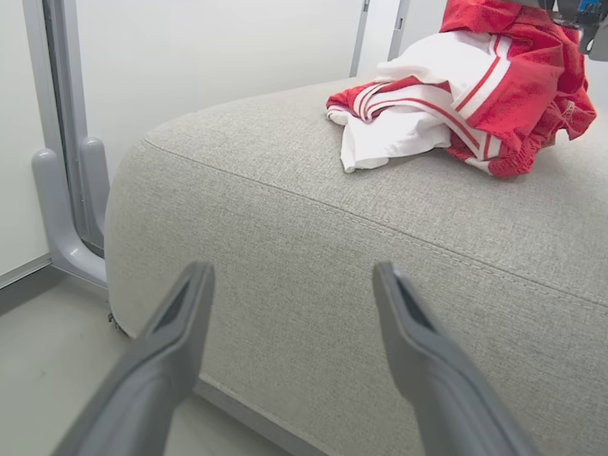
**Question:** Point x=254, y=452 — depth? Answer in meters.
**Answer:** 0.487m

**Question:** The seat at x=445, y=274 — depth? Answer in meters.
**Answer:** 0.279m

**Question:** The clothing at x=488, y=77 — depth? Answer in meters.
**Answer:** 0.313m

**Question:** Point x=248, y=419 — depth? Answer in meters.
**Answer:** 0.445m

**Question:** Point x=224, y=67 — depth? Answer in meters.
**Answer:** 0.903m

